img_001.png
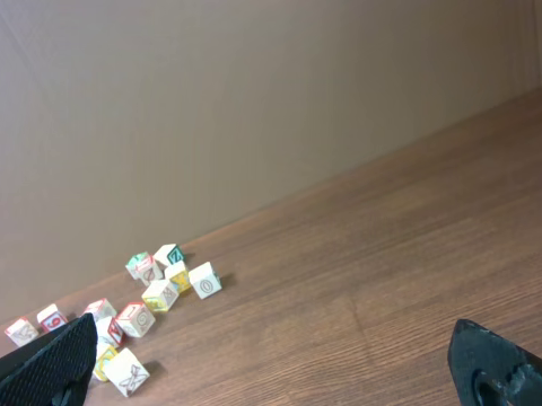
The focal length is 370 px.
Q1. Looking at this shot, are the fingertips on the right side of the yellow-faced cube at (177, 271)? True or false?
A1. True.

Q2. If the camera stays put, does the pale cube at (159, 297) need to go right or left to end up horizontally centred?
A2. Right.

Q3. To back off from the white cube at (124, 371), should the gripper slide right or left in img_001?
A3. Right.

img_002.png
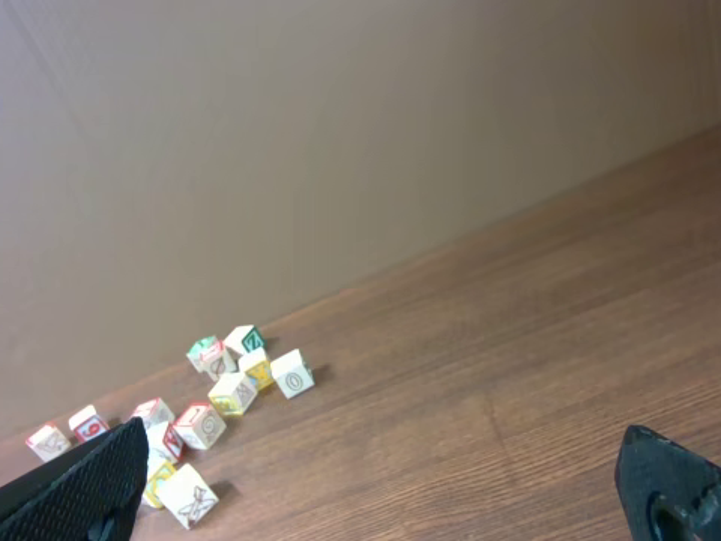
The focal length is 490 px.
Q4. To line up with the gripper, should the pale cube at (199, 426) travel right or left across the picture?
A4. Right.

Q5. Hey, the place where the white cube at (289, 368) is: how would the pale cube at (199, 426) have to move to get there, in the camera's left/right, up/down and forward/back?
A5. Right by 8.1 cm / up by 5.0 cm / forward by 1.5 cm.

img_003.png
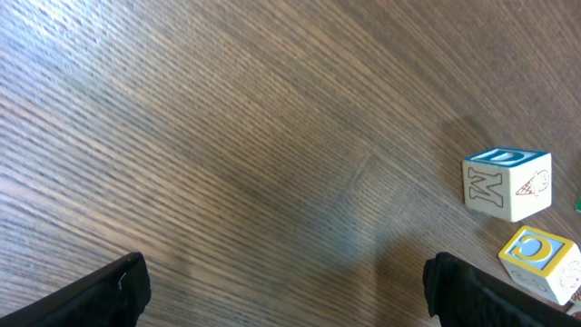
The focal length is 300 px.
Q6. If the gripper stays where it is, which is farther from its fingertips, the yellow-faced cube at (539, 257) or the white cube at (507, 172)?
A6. The yellow-faced cube.

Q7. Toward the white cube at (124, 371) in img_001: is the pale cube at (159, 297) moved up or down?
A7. Down.

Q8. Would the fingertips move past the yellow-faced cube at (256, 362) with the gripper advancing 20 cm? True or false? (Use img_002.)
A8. False.

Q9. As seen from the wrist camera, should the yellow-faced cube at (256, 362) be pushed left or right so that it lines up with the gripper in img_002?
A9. Right.

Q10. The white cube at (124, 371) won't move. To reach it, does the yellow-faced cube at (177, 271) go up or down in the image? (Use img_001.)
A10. Down.

